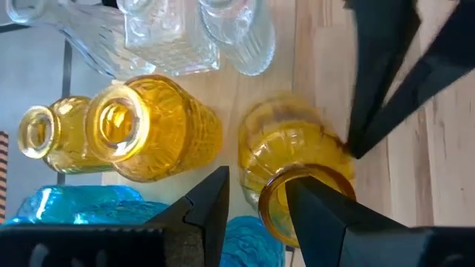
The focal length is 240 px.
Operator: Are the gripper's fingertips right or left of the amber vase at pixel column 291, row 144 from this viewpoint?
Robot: left
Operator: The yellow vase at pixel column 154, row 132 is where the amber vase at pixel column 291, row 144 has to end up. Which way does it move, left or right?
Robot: left
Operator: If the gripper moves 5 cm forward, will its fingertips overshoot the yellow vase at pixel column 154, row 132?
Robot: yes
